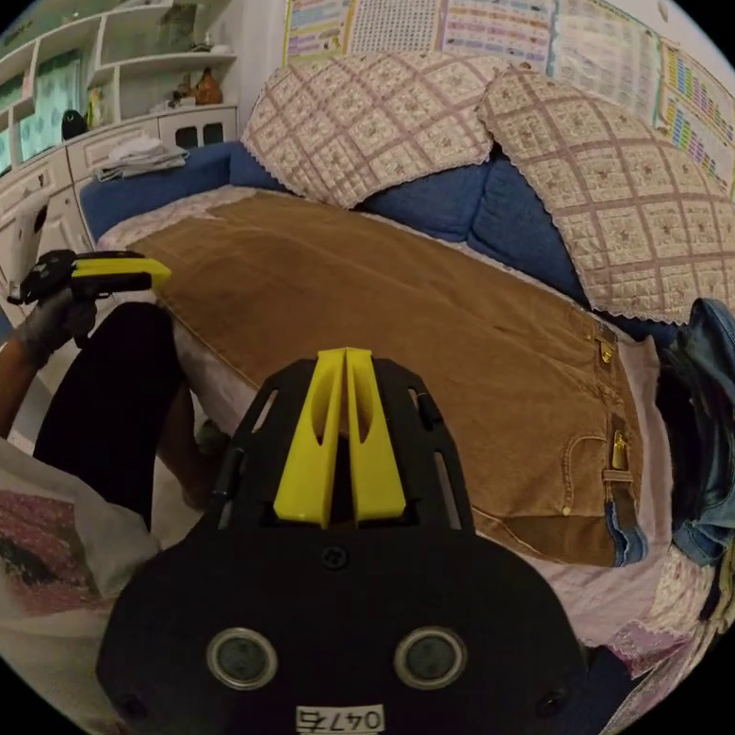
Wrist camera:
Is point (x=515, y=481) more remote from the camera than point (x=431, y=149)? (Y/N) N
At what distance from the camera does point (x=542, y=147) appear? About 48.7 cm from the camera.
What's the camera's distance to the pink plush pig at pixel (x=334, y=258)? This image doesn't seem to have a pink plush pig in it.
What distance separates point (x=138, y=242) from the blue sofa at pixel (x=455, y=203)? About 99.8 cm.
